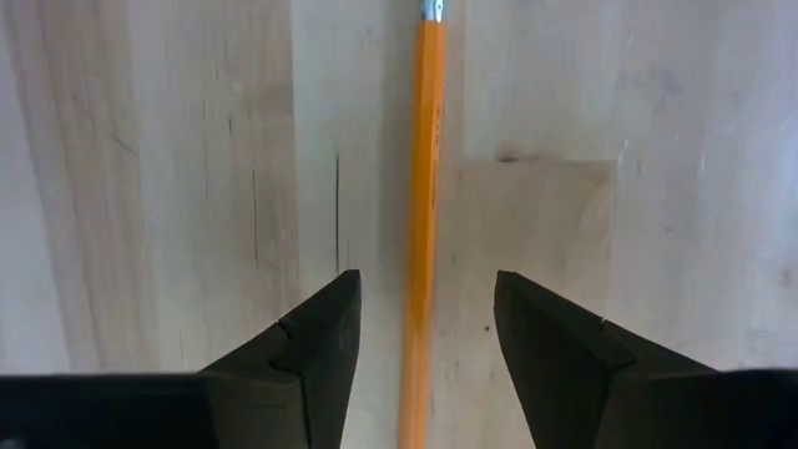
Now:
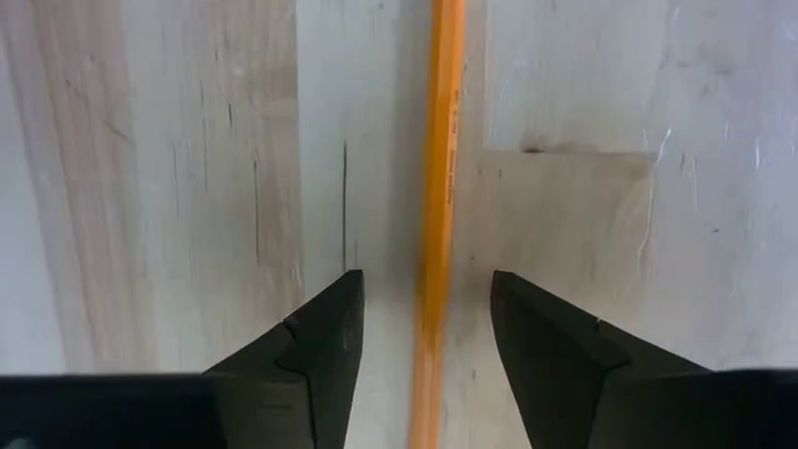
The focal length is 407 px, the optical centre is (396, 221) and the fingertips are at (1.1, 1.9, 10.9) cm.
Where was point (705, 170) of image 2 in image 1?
[658, 175]
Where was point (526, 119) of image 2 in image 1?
[501, 131]
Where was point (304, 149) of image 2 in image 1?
[300, 159]
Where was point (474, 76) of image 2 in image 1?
[454, 94]
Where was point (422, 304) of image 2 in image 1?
[410, 303]
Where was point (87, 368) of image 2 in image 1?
[90, 365]
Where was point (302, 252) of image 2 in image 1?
[298, 254]
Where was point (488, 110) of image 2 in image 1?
[466, 124]
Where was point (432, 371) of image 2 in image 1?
[418, 364]
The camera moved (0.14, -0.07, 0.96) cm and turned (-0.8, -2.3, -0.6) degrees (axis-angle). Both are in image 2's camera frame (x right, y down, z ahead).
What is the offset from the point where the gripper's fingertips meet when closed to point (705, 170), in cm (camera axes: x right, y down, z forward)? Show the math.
In image 1: (658, 175)
Lens distortion: small
Corrected for the turn = (658, 175) rotated by (0.8, 2.3, 0.6) degrees = (683, 171)
Shift in x = 683 - 705 = -22 px
Pixels from centre = 683 - 396 = 287 px
Depth = (focal length * move right - pixels from centre * move ahead) / shift = (407 * 0.14 - 287 * 0.96) / (-22) = (56.98 - 275.52) / (-22) = -218.54 / (-22) = 9.9 cm
Right of the camera = (x - centre x) * depth / focal length = (705 - 396) * 9.9 / 407 = 7.5 cm
Down from the camera = (y - centre y) * depth / focal length = (170 - 221) * 9.9 / 407 = -1.2 cm
From the fingertips = (right, down, depth) - fingertips = (7.5, -1.2, 9.9) - (1.1, 1.9, 10.9) = (6.4, -3.1, -1.0) cm
Between the fingers? no
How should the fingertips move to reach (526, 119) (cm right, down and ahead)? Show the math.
In image 1: (501, 131)
Lens distortion: small
Corrected for the turn = (501, 131) rotated by (0.8, 2.3, 0.6) degrees = (520, 125)
Shift in x = 520 - 526 = -6 px, too small to triangulate
Estimated depth ~ 9.8 cm
Right of the camera = (x - centre x) * depth / focal length = (526 - 396) * 9.8 / 407 = 3.1 cm
Down from the camera = (y - centre y) * depth / focal length = (119 - 221) * 9.8 / 407 = -2.5 cm
From the fingertips = (right, down, depth) - fingertips = (3.1, -2.5, 9.8) - (1.1, 1.9, 10.9) = (2.0, -4.4, -1.1) cm
Between the fingers? no
